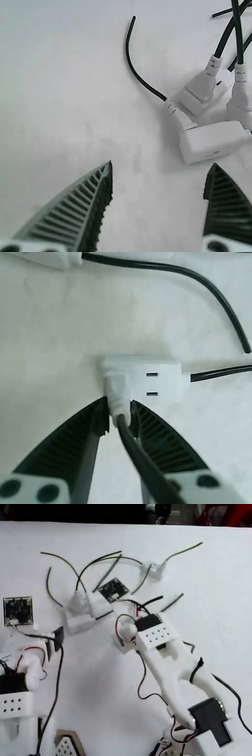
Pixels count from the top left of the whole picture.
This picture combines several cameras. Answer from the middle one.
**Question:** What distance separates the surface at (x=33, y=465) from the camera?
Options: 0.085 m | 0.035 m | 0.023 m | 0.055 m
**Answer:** 0.085 m

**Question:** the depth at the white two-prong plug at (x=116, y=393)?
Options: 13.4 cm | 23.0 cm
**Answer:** 13.4 cm

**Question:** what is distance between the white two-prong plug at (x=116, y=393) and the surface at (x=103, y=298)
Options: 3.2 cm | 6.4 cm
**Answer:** 6.4 cm

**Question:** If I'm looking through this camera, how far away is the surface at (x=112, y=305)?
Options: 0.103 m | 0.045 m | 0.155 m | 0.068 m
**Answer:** 0.155 m

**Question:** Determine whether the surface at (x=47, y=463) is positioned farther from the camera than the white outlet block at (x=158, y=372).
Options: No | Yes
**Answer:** No

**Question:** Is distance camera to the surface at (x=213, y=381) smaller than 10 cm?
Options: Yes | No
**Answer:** No

